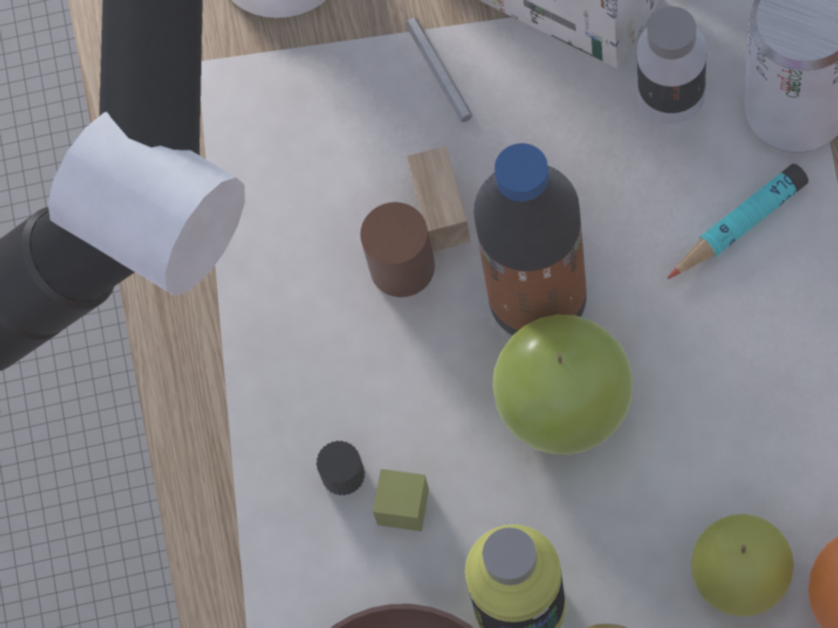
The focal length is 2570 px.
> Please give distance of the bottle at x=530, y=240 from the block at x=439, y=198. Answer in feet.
0.5 ft.
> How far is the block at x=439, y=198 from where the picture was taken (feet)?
5.3 ft.
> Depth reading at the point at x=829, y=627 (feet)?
4.8 ft.
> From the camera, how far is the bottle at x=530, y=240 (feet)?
4.8 ft.
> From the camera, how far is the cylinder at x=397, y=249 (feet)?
5.2 ft.
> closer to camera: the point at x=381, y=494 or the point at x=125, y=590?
The point at x=381, y=494.
